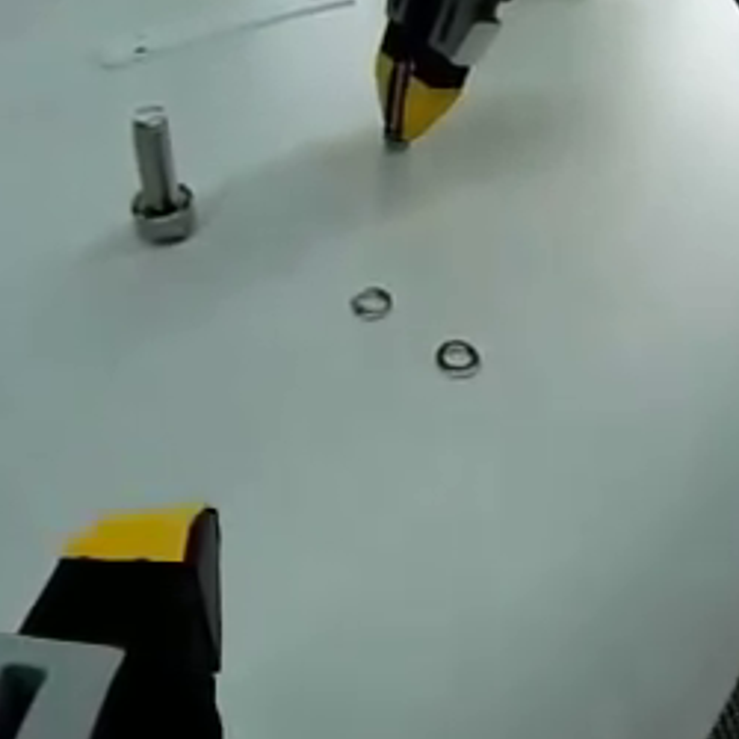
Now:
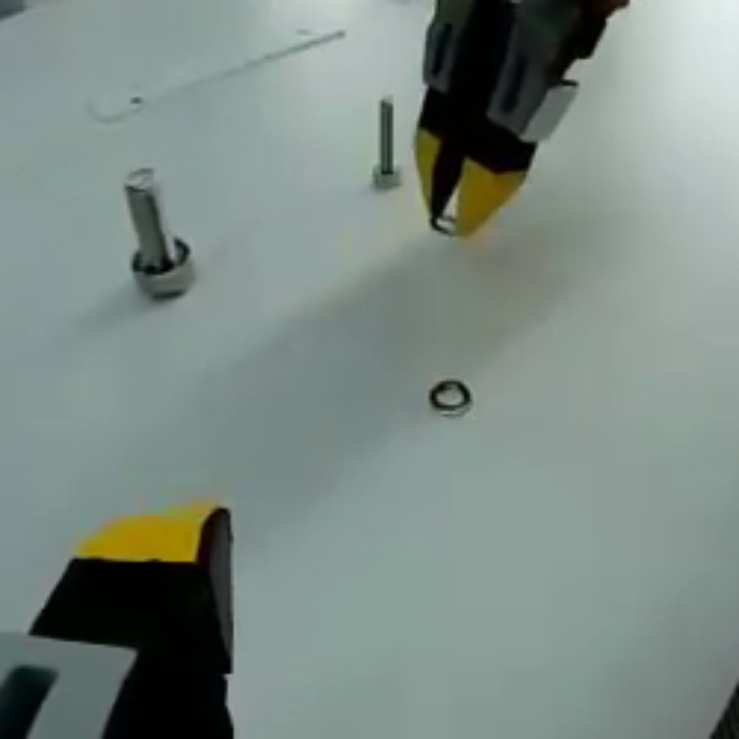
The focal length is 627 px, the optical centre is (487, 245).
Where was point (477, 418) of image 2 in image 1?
[483, 383]
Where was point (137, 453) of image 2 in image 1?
[129, 398]
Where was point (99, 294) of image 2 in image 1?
[96, 234]
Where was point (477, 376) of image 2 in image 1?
[485, 340]
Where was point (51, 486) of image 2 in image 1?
[36, 428]
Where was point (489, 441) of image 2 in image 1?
[493, 409]
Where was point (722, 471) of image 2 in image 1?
[726, 449]
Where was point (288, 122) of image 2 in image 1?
[295, 81]
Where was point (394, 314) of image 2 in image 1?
[401, 273]
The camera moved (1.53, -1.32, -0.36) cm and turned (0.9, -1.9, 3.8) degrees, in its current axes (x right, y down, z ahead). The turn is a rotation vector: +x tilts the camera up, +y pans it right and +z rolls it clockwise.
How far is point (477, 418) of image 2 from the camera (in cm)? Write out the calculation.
Match in image 1: (483, 383)
Lens distortion: small
With the camera's turn undone = (483, 383) rotated by (-0.9, 1.9, -3.8) degrees = (513, 393)
Shift in x = 513 − 477 = 36 px
Pixels from centre = 513 − 487 = 26 px
Depth = (focal length × move right − pixels from centre × move ahead) ÷ shift = (627 × 1.53 − 26 × (-0.36)) ÷ 36 = (959.31 − (-9.36)) ÷ 36 = 968.67 ÷ 36 = 26.9 cm
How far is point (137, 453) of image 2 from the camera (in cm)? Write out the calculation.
Match in image 1: (129, 398)
Lens distortion: too large to triangulate
Depth ≈ 22.2 cm
